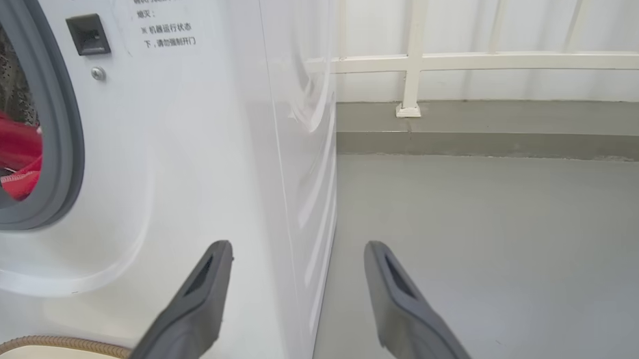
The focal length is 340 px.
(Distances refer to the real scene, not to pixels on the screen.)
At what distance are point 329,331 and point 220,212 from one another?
14.67 inches

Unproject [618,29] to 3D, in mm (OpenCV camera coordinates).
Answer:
(744, -374, 891)

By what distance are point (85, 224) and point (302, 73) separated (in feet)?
0.766

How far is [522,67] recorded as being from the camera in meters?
0.911

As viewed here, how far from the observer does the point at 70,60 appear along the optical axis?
19.0 centimetres

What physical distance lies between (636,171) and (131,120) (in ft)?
3.531

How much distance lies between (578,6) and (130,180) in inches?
42.44

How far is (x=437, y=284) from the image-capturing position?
58.8 centimetres

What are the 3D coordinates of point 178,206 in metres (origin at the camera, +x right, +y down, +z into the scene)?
(-0.095, 0.018, 0.218)

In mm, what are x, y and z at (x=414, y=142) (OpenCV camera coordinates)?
(260, -100, 956)

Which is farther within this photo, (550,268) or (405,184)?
(405,184)

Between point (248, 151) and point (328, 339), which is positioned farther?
point (328, 339)

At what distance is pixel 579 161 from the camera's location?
0.889 meters

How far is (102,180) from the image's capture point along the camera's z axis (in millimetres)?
242

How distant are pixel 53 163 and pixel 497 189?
2.753 feet

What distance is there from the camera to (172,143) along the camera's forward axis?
191 mm

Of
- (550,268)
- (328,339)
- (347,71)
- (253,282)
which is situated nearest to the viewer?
(253,282)

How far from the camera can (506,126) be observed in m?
0.949

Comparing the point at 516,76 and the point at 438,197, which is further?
the point at 516,76

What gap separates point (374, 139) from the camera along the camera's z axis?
3.155ft

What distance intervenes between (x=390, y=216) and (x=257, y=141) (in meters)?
0.590

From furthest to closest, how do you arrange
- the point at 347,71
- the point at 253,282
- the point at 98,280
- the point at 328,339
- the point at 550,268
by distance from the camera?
1. the point at 347,71
2. the point at 550,268
3. the point at 328,339
4. the point at 98,280
5. the point at 253,282

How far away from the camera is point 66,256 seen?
30.5cm
